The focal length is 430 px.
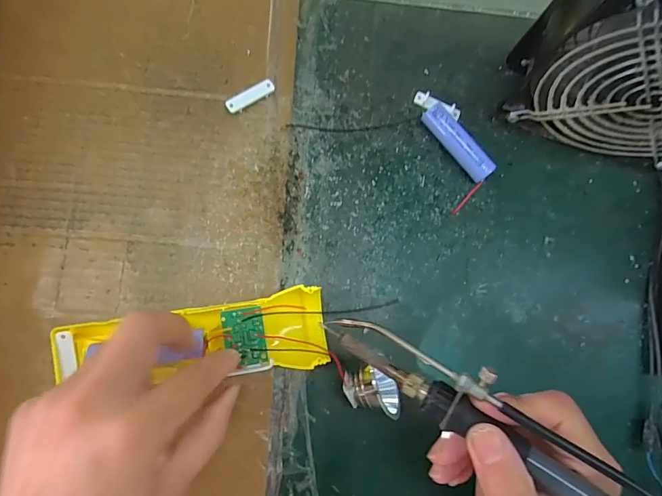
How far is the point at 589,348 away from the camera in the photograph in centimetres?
31.3

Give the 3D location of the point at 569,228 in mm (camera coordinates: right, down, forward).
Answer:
(176, -14, 321)

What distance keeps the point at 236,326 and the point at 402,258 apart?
0.126 meters

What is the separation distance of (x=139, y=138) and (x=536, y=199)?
0.289 metres

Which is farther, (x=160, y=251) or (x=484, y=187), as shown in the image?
(x=484, y=187)

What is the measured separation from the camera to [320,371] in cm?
29.3

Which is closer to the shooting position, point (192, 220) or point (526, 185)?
point (192, 220)

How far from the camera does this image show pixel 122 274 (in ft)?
0.924

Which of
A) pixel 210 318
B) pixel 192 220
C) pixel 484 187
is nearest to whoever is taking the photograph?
pixel 210 318

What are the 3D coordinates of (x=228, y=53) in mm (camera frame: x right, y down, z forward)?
(-74, -139, 309)

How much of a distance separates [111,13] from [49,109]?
0.081 meters

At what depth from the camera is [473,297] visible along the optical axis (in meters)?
0.312

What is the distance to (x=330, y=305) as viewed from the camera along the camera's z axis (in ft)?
0.985

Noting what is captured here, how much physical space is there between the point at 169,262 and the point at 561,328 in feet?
0.919

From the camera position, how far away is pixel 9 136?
28.5 centimetres

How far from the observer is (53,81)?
0.960 feet

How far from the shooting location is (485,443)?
0.201 metres

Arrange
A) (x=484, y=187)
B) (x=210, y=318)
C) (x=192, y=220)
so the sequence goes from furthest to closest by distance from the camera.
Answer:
1. (x=484, y=187)
2. (x=192, y=220)
3. (x=210, y=318)

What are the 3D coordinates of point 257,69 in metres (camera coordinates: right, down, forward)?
(-0.053, -0.128, 0.310)

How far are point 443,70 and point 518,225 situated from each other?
0.427 ft

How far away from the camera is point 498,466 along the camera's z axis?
0.643ft

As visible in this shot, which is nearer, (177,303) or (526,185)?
(177,303)

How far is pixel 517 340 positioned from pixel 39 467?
286mm
